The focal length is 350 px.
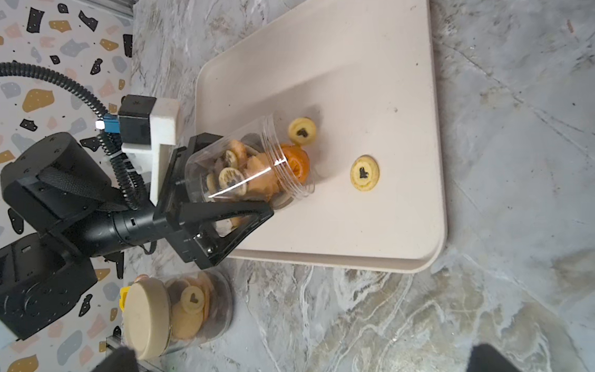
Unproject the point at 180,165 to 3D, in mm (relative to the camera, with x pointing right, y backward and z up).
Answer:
(-112, -341, 19)

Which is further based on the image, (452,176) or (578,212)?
(452,176)

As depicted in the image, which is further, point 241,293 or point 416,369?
point 241,293

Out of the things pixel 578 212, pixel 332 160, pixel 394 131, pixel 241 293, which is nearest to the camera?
pixel 578 212

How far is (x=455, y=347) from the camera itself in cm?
27.3

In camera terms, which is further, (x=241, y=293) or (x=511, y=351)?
(x=241, y=293)

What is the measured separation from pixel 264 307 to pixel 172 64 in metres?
0.453

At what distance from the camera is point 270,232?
1.396 feet

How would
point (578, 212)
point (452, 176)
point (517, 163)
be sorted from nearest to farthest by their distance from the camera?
point (578, 212)
point (517, 163)
point (452, 176)

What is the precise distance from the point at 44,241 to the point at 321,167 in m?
0.267

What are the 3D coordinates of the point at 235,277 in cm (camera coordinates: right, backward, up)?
(-8.1, -47.8, -11.1)

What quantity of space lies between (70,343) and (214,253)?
0.636m

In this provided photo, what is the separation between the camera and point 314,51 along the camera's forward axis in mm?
383

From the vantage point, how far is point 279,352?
41.3 cm

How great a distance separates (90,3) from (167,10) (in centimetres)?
27.6

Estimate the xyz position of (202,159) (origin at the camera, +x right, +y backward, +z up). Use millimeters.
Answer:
(-88, -330, 24)

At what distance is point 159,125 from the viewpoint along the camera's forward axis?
28.9 cm

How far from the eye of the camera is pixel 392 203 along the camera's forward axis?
30.9 cm

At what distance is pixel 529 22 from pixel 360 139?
0.155m

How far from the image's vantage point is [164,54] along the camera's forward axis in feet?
2.224

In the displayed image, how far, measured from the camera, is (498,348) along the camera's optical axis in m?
0.252

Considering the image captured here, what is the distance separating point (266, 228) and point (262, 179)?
0.416ft

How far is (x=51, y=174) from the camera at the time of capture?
293mm
